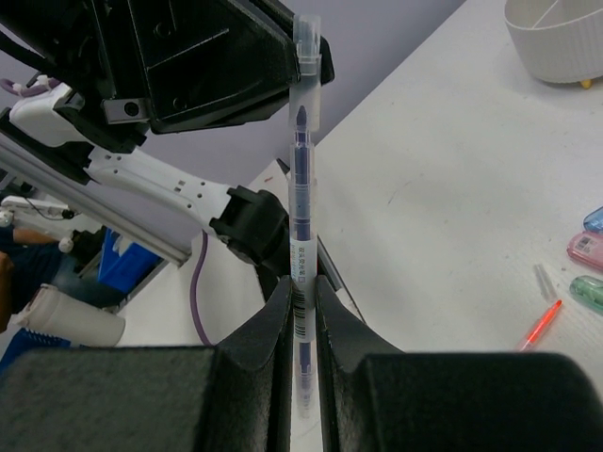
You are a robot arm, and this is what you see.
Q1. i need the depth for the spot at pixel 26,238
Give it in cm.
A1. 158.6cm

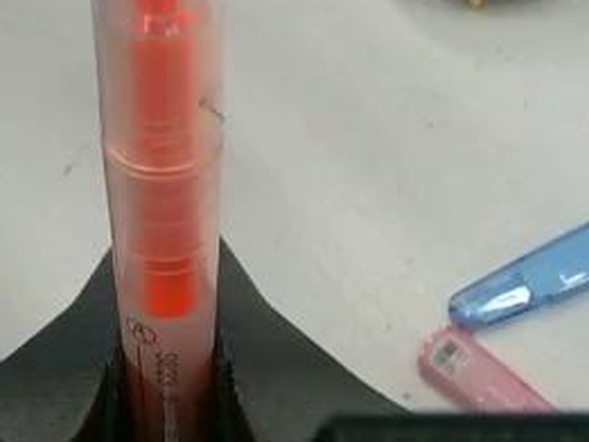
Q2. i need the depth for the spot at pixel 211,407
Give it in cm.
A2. 8.0cm

